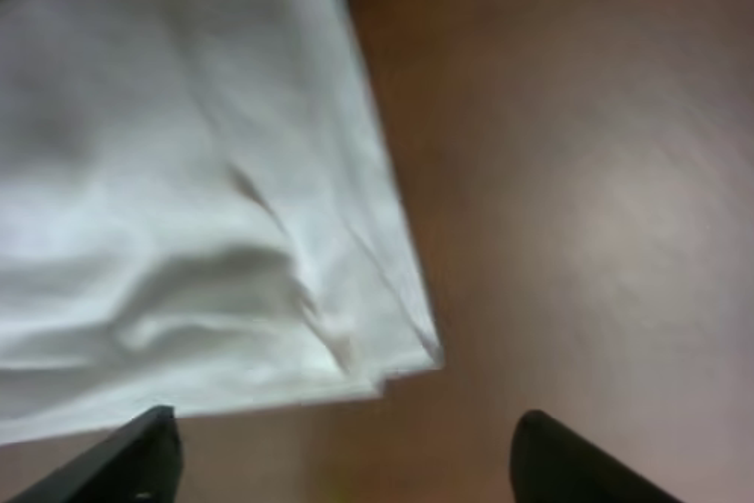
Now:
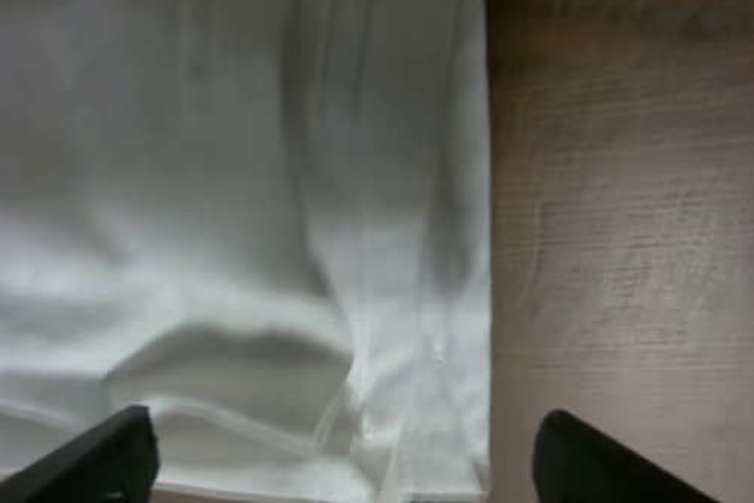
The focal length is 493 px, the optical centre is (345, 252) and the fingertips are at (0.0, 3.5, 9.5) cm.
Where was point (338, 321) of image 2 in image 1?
[279, 228]
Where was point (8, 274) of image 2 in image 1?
[12, 244]
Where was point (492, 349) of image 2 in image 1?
[410, 230]
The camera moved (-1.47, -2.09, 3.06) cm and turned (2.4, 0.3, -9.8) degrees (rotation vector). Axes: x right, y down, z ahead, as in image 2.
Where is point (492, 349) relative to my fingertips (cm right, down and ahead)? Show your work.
Same point in image 1: (410, 230)
Lens distortion: small
With the camera's turn undone = (410, 230) rotated by (-2.4, -0.3, 9.8) degrees = (408, 262)
Parallax in y = 262 - 349 = -87 px
Pixels from centre = 262 - 252 = 10 px
Depth = (focal length · move down - pixels from centre · move ahead) / parallax = (493 · (-2.09) - 10 · 3.06) / (-87) = (-1030.37 - 30.6) / (-87) = -1060.97 / (-87) = 12.2 cm
Right of the camera = (x - centre x) · depth / focal length = (492 - 345) · 12.2 / 493 = 3.6 cm
Down from the camera = (y - centre y) · depth / focal length = (349 - 252) · 12.2 / 493 = 2.4 cm
Offset = (right, down, depth) - fingertips = (3.6, 2.4, 12.2) - (0.0, 3.5, 9.5) = (3.6, -1.1, 2.7) cm
Would the fingertips close on that exact spot? no
